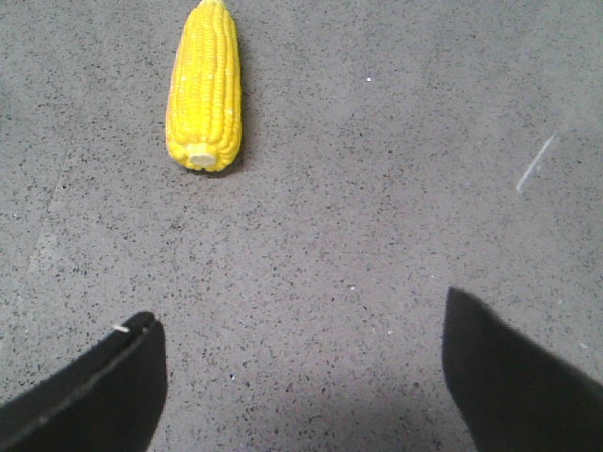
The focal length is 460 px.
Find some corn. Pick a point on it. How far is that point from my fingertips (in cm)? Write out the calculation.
Where the fingertips would meet: pixel (310, 342), depth ≈ 11.7 cm
Corn: pixel (203, 127), depth ≈ 30.2 cm
Forward = object depth - fingertip depth = 30.2 - 11.7 = 18.5 cm
Right of the fingertips ≈ -6.4 cm
Down from the fingertips ≈ -8.9 cm
Distance = √(forward² + right² + down²) = √(18.5² + (-6.4)² + (-8.9)²) = 21.5 cm
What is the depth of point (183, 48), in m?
0.347
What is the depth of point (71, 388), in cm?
8.0
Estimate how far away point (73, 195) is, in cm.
31.5
